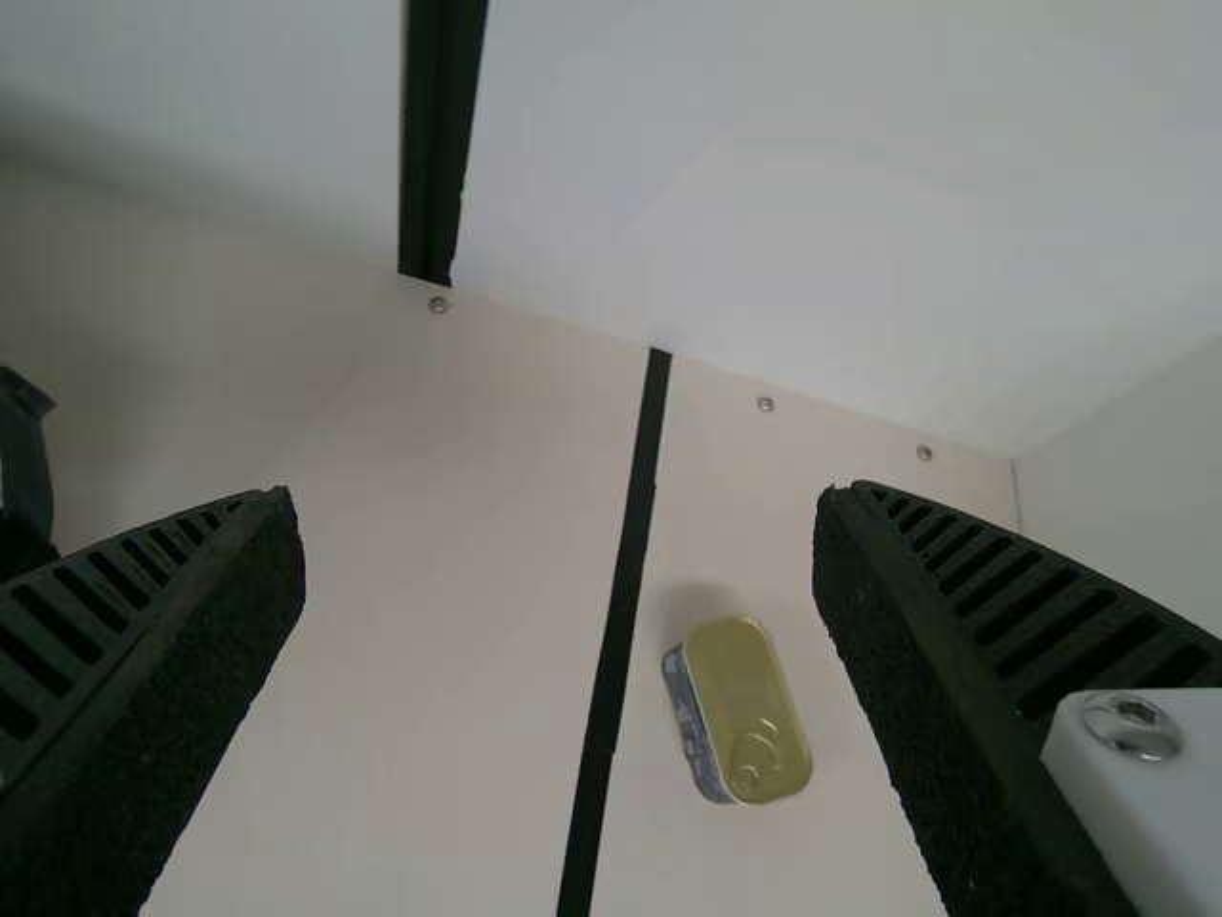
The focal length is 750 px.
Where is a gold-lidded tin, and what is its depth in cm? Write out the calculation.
Pixel: (749, 705)
Opposite edges: (701, 623), (766, 802)
Size in pixels = √((766 - 701)² + (802 - 623)²) = 190 px
True size ≈ 10.0 cm
Distance = focal length × true size / size in pixels = 750 × 10.0 / 190 = 39.5 cm
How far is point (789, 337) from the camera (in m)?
0.54
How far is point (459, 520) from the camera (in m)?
0.47
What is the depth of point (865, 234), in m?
0.45
